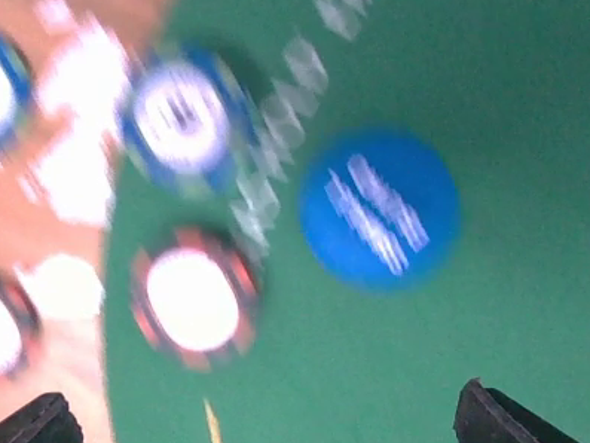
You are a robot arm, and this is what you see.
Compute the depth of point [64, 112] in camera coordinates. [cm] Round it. about 19cm
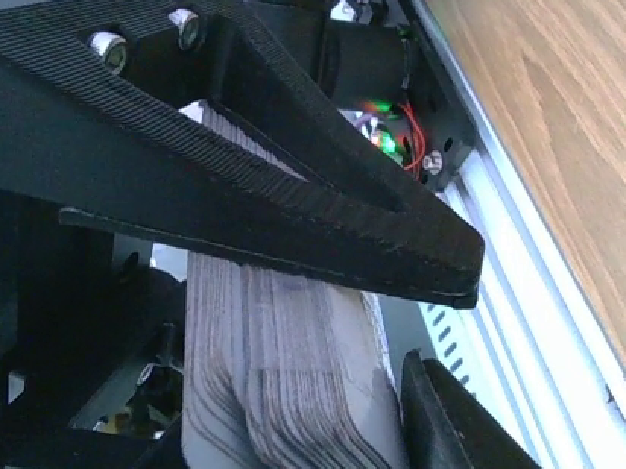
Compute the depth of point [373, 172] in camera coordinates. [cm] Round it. about 10cm
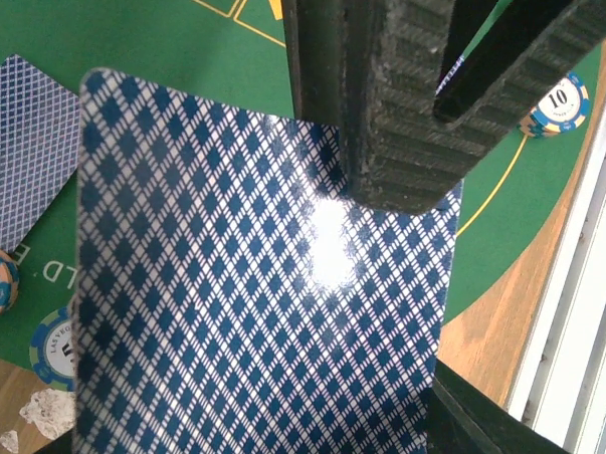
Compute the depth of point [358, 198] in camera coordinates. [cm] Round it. about 6cm
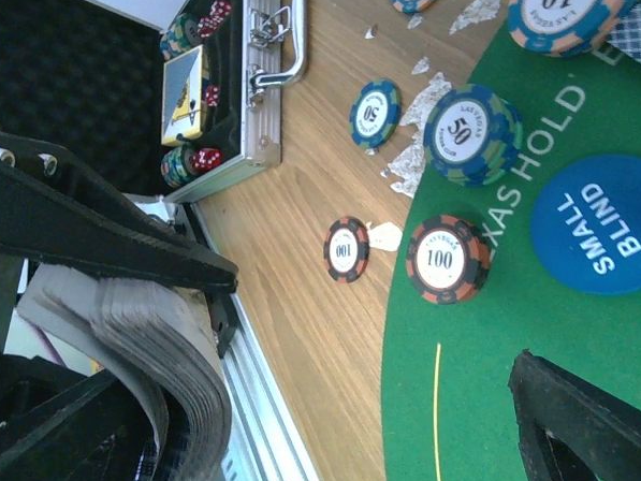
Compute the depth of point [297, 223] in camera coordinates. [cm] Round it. about 30cm
